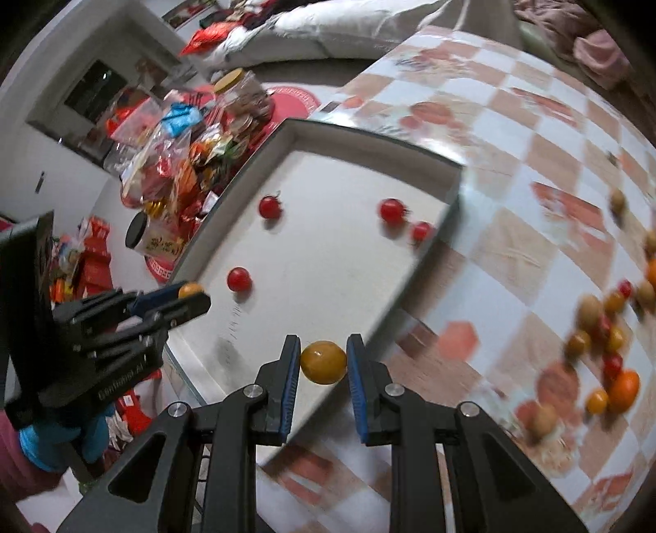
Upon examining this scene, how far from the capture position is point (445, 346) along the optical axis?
166 millimetres

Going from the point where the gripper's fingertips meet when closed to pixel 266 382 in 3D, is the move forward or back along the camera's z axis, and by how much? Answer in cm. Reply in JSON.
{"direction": "back", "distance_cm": 4.4}

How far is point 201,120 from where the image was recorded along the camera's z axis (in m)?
0.623

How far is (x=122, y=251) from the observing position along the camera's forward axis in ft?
5.357

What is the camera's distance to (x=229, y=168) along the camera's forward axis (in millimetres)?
523

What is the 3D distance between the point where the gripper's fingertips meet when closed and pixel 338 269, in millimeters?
95

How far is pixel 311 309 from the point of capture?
0.210m

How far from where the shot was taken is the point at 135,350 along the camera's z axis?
10.8 centimetres

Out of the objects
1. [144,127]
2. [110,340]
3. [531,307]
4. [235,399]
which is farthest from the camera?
[144,127]

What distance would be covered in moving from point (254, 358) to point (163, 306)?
0.097 meters

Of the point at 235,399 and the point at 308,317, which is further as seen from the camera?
the point at 308,317

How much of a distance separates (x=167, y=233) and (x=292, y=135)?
458 mm

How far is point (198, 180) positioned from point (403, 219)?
1.889 feet

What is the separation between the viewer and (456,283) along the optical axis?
0.175 m

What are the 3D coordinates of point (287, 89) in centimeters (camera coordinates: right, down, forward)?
(-11.8, -65.1, 67.7)

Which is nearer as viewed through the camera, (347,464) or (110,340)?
(110,340)

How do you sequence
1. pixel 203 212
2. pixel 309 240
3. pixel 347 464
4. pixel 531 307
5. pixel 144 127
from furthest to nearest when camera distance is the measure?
pixel 144 127, pixel 203 212, pixel 309 240, pixel 347 464, pixel 531 307

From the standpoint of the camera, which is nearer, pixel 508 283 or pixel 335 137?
pixel 508 283

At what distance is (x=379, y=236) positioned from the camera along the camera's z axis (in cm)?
20.6

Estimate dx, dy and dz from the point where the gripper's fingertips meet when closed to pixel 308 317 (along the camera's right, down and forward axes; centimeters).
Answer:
(-1.3, -0.6, 8.0)

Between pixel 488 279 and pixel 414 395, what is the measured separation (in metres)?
0.141

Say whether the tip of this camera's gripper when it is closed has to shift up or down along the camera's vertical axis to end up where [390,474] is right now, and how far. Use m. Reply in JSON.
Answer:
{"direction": "down", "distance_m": 0.118}

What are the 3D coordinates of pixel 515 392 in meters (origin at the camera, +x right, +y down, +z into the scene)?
(0.144, 0.083, 0.133)

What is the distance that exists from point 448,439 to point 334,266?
0.167 m

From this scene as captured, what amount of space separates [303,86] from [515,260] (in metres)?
1.611

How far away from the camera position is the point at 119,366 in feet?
0.307

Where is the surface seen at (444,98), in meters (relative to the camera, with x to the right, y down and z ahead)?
(0.148, -0.220, 0.220)
